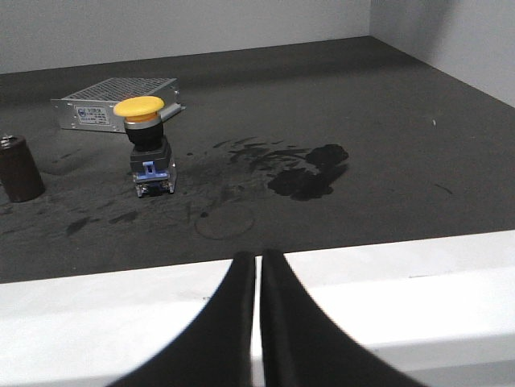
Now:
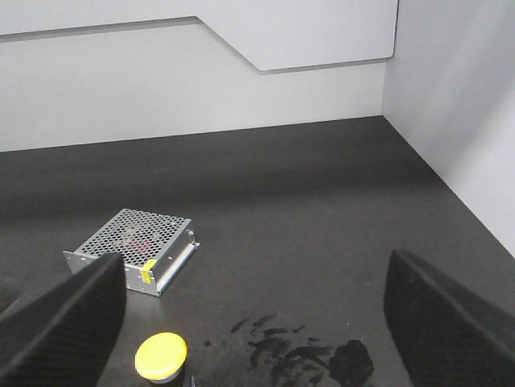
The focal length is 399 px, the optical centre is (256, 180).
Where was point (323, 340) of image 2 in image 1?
[301, 146]
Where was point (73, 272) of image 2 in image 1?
[61, 122]
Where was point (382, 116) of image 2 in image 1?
[370, 36]
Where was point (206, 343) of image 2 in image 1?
[188, 154]
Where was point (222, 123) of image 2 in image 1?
[212, 44]
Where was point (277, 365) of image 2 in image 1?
[255, 160]
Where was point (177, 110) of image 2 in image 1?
[168, 28]
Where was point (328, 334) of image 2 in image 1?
[306, 143]
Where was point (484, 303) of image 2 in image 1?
on the gripper
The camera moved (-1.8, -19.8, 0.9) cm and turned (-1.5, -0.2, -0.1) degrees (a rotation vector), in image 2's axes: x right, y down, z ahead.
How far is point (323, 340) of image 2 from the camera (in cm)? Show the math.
In image 1: (301, 146)
Lens distortion: small
Corrected for the turn = (301, 146) rotated by (1.5, 0.2, 0.1) degrees = (303, 136)
Shift in y = 136 - 340 = -204 px
Pixels from centre = 136 - 180 = -44 px
Depth = (focal length · move down - pixels from centre · move ahead) / shift = (399 · (-19.8) - (-44) · 0.9) / (-204) = (-7900.2 - (-39.6)) / (-204) = -7860.6 / (-204) = 38.5 cm
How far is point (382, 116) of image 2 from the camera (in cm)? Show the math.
In image 1: (370, 36)
Lens distortion: small
Corrected for the turn = (370, 36) rotated by (1.5, 0.2, 0.1) degrees = (373, 24)
Shift in y = 24 - 116 = -92 px
Pixels from centre = 24 - 180 = -156 px
Depth = (focal length · move down - pixels from centre · move ahead) / shift = (399 · (-19.8) - (-156) · 0.9) / (-92) = (-7900.2 - (-140.4)) / (-92) = -7759.8 / (-92) = 84.3 cm
